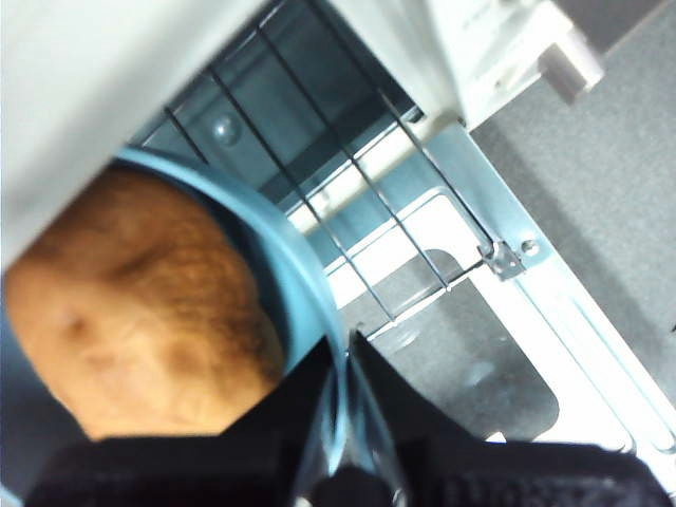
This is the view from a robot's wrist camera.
Q: How far into the scene is the surface at [632, 375], counting from the camera?
A: 21.6 cm.
Q: How distant is the surface at [187, 151] from the surface at [164, 300]?
A: 14.2 cm.
Q: Say which is more distant from the camera: the surface at [609, 325] or the surface at [164, 300].
A: The surface at [609, 325].
Q: Where along the depth axis is the surface at [172, 252], counting from the camera?
A: 12.0 cm.
Q: How far away from the viewer does the surface at [187, 151] sit?
A: 23.7 cm.
Q: Can you tell how far the surface at [327, 461] is from the camera?
A: 11.0 cm.
Q: Find the distance between the surface at [296, 385] and the camera.
A: 9.7 cm.
